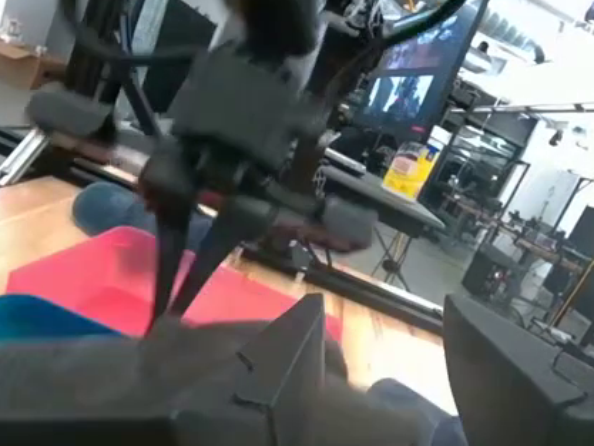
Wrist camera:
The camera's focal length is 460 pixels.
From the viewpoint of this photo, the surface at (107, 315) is 46 cm away.
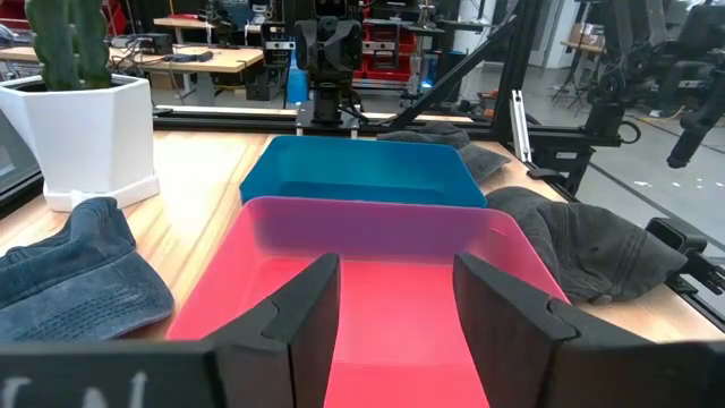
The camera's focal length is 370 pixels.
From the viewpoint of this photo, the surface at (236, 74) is 234 cm away.
